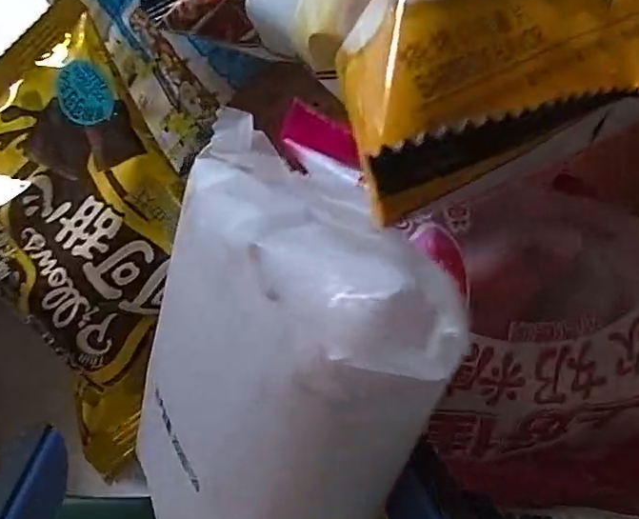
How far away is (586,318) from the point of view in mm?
115

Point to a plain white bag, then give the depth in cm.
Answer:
(284, 382), 8.4 cm

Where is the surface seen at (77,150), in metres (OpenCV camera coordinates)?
(-0.065, -0.030, 0.148)

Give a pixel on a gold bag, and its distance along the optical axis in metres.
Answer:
[47,209], 0.143 metres

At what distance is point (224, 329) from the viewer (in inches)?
3.76

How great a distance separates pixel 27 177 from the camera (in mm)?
145

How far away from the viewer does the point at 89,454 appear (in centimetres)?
16.4

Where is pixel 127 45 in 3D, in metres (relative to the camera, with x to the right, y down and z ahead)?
(-0.054, -0.063, 0.155)

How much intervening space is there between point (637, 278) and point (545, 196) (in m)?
0.03

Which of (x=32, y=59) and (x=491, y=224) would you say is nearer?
(x=491, y=224)

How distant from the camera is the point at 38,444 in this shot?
0.10 metres

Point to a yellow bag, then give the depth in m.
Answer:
(531,18), 0.093 m

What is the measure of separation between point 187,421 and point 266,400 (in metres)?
0.03

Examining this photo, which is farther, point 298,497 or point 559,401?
point 559,401

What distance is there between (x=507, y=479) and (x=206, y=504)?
73 millimetres

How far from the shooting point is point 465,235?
110 millimetres

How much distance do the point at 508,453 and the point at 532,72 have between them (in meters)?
0.08

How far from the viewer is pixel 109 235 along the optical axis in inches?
5.63

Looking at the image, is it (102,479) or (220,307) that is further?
(102,479)

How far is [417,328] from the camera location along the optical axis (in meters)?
0.08
